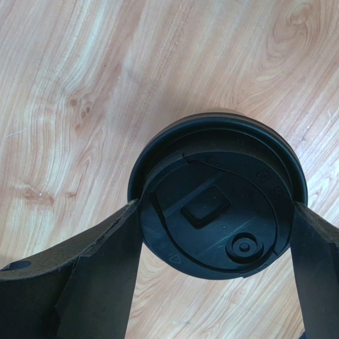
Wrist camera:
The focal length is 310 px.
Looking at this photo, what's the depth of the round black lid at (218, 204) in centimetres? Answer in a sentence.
Along the camera's viewing axis, the round black lid at (218, 204) is 13.6 cm out.
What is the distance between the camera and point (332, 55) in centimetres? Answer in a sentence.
The estimated depth of point (332, 55) from the camera is 19.4 cm.
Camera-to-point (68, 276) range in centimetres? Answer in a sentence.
Measured from the camera, point (68, 276) is 7.8 cm away.
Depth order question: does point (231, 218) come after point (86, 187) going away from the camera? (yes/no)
no
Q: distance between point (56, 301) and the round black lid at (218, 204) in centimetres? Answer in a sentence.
Taking depth into account, point (56, 301) and the round black lid at (218, 204) are 8.1 cm apart.
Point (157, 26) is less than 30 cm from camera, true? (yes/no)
yes
